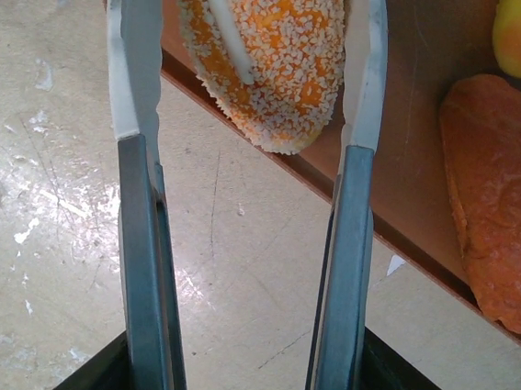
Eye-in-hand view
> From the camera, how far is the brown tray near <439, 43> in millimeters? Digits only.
174
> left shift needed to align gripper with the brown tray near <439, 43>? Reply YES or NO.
NO
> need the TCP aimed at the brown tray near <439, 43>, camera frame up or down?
up
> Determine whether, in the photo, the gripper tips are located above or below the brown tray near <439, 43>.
below
